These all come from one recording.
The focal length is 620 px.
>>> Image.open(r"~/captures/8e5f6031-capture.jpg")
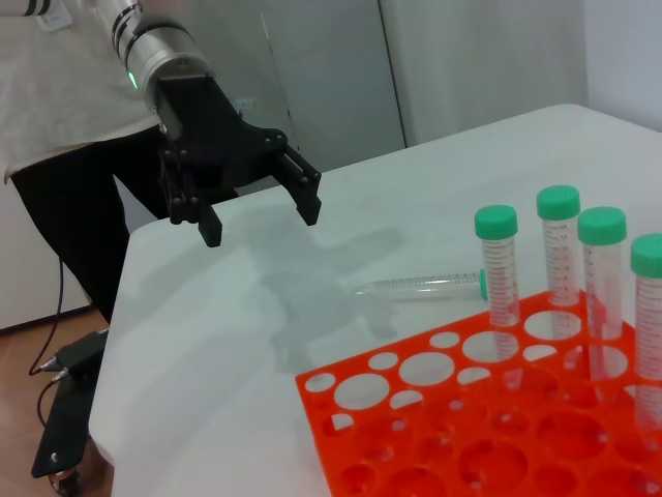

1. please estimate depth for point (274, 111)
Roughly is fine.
Approximately 2.09 meters.
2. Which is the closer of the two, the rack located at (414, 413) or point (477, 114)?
Closer: the rack located at (414, 413)
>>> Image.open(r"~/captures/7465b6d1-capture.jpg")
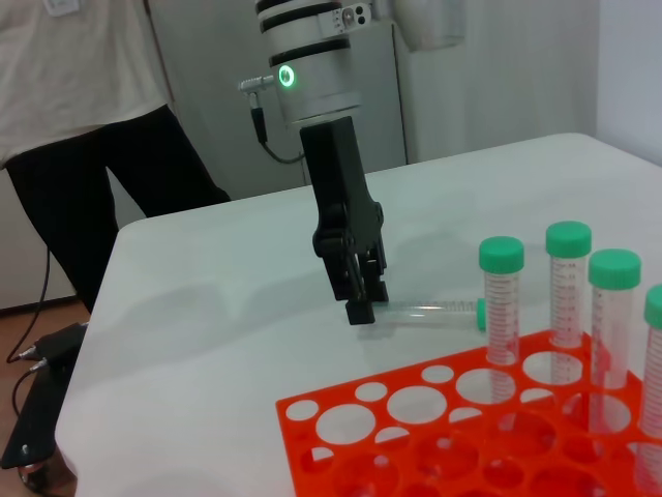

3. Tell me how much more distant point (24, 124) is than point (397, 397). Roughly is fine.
by 0.77 meters
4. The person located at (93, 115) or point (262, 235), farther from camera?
The person located at (93, 115) is the more distant one.
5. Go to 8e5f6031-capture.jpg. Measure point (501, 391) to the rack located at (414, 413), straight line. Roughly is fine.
Close to 0.05 meters.
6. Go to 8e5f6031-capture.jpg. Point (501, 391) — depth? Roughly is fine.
It's roughly 0.33 meters from the lens.
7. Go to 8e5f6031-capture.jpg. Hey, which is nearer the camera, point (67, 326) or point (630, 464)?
The nearer one is point (630, 464).
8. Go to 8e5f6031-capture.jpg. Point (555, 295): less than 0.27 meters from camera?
no
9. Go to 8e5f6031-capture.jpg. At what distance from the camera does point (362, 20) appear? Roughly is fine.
1.96 meters or so.
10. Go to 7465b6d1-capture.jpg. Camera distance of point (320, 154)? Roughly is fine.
About 0.42 meters.
